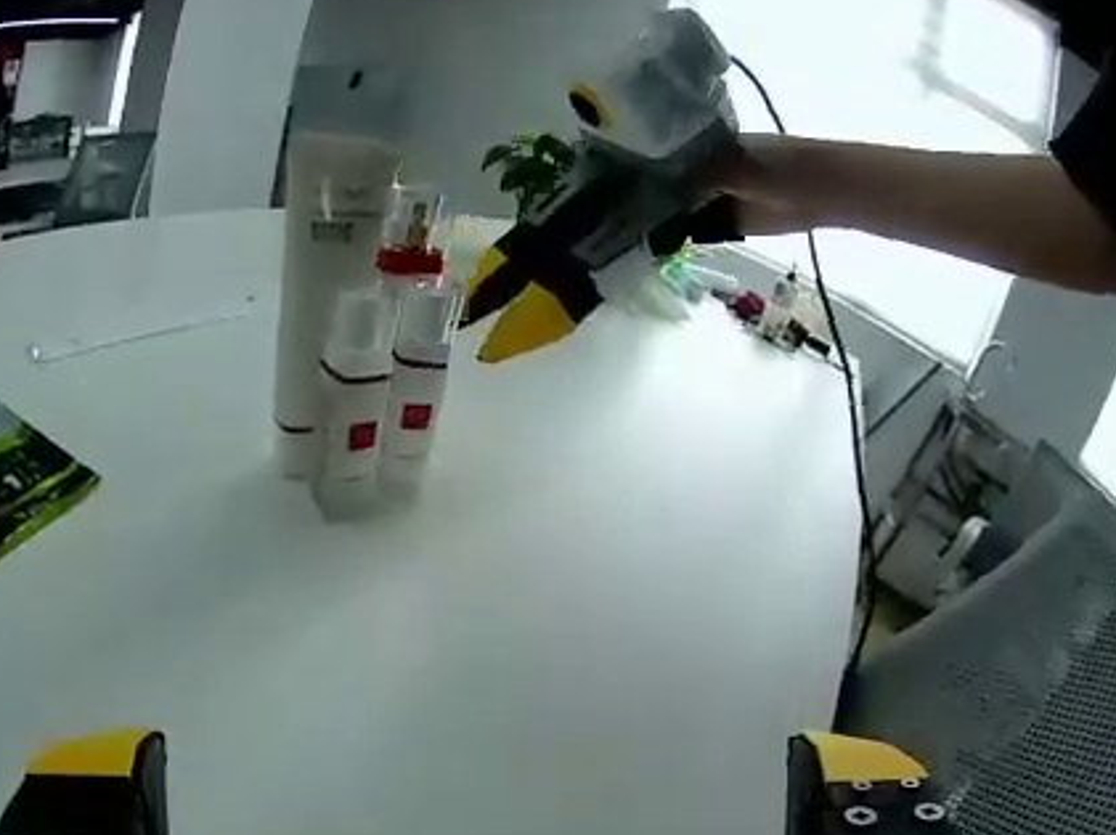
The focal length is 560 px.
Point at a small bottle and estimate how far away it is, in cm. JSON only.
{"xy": [359, 332], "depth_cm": 23.8}
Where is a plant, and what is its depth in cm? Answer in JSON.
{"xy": [536, 160], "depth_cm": 88.3}
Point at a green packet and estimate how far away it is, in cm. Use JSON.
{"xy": [11, 475], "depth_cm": 23.5}
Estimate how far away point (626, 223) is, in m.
0.239
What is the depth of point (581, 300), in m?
0.253
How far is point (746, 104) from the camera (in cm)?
175.7
